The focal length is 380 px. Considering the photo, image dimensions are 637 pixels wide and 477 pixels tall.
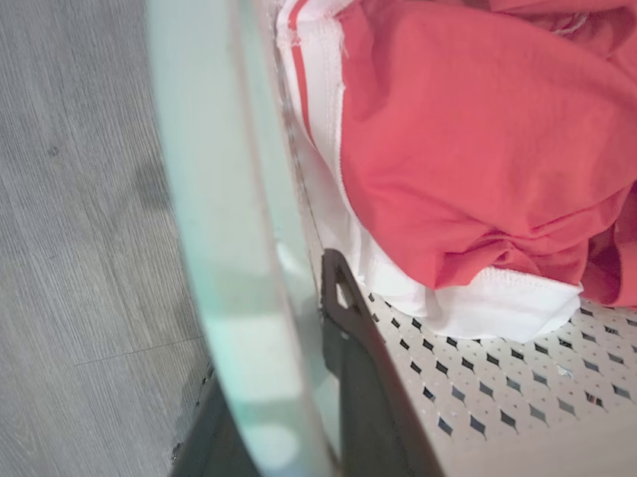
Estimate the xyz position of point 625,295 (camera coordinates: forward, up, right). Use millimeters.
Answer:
(175, -27, 146)

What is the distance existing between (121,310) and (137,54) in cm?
28.0

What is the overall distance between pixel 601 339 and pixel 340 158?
0.161m

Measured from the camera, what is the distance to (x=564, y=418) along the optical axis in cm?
15.3

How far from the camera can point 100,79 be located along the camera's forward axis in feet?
1.201

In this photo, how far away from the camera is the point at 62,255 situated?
407 millimetres

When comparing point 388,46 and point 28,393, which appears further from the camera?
point 28,393

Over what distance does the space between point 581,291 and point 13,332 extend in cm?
54.0

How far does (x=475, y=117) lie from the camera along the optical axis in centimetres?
13.2

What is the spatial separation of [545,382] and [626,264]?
0.067 metres

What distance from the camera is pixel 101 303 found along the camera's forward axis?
1.396 feet

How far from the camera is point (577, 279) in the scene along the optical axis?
0.178m

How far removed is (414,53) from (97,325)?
45.3cm

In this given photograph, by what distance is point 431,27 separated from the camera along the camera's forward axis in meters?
0.118

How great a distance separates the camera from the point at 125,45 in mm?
360

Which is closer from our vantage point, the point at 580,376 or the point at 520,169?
the point at 520,169

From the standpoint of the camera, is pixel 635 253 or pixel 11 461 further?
pixel 11 461

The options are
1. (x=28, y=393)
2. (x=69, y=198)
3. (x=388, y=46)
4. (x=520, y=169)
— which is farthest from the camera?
(x=28, y=393)

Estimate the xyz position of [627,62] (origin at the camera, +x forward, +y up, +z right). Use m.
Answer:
(0.126, 0.063, 0.111)

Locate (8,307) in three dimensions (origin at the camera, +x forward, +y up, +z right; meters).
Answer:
(0.413, -0.078, -0.349)

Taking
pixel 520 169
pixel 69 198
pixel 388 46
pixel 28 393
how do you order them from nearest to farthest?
pixel 388 46 < pixel 520 169 < pixel 69 198 < pixel 28 393

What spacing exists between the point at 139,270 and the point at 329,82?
38.2cm

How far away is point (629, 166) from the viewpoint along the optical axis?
0.458 feet
